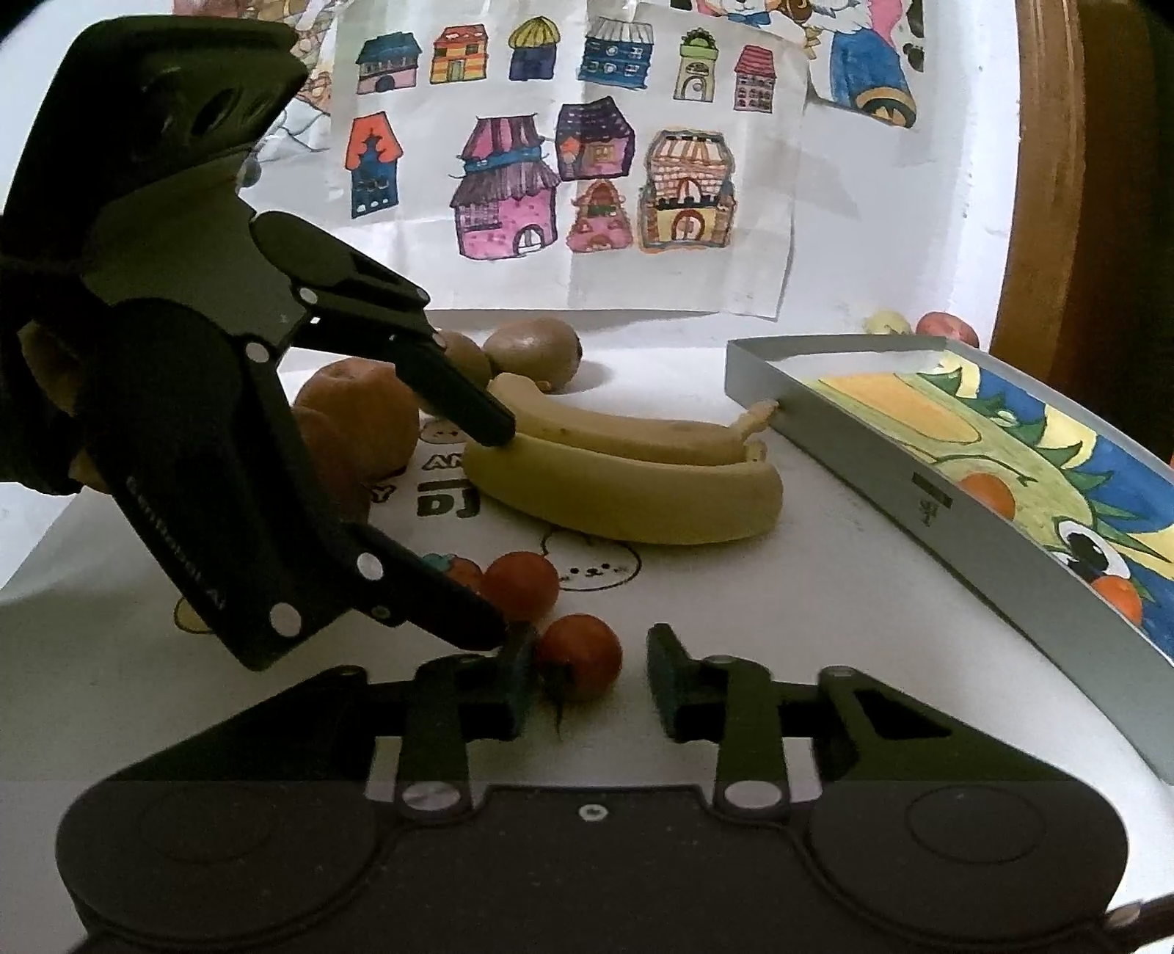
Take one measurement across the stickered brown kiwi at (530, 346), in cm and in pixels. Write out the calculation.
Real size ≈ 5.8 cm
Edges: (493, 334), (579, 364)
Size in the image = √((579 - 493)² + (364 - 334)²) = 91 px
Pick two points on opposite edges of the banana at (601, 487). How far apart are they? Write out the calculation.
Real size ≈ 13.3 cm
Edges: (473, 482), (781, 495)
Size in the image = √((781 - 473)² + (495 - 482)²) = 308 px
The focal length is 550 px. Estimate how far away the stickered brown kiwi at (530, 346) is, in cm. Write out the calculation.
Distance from the camera = focal length × real size / size in the image = 550 × 5.8 / 91 = 35.1 cm
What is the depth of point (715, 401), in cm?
34.8
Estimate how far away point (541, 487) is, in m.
0.218
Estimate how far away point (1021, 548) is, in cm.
15.9
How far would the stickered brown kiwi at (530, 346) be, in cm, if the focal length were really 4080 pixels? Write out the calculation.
Distance from the camera = focal length × real size / size in the image = 4080 × 5.8 / 91 = 260.0 cm
